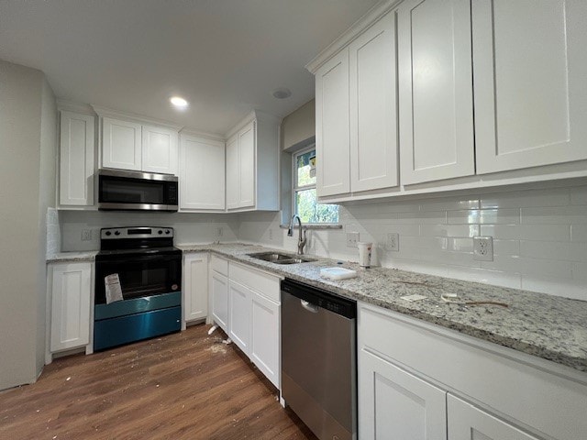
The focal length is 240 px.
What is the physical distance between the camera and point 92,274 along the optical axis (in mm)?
2256

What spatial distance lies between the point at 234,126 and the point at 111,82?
4.04 ft

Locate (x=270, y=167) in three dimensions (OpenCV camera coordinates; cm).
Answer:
(-26, -59, 265)

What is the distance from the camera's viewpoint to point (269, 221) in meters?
2.93

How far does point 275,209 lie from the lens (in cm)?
269

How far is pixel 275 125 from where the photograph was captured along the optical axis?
106 inches

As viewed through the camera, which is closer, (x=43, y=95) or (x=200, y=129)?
(x=43, y=95)

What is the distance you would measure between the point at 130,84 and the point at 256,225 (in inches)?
75.3

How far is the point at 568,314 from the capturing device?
31.4 inches

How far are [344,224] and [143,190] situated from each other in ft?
7.28

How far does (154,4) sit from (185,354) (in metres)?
2.61

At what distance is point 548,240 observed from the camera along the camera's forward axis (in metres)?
1.02

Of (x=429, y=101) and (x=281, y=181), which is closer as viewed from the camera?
(x=429, y=101)

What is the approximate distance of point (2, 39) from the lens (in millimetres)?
1547

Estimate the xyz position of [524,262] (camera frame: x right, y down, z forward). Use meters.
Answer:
(1.04, 0.19, 1.08)

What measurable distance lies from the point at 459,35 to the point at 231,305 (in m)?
2.40

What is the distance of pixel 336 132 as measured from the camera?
1610 millimetres

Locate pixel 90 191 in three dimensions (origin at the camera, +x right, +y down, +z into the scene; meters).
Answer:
(-2.10, -0.30, 2.47)

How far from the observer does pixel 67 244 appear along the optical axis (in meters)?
2.57

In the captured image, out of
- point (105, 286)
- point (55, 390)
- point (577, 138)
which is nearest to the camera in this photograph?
point (577, 138)

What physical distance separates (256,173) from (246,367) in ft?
6.01

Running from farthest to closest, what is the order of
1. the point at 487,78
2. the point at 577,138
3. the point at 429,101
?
the point at 429,101 → the point at 487,78 → the point at 577,138

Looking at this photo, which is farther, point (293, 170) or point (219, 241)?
point (219, 241)
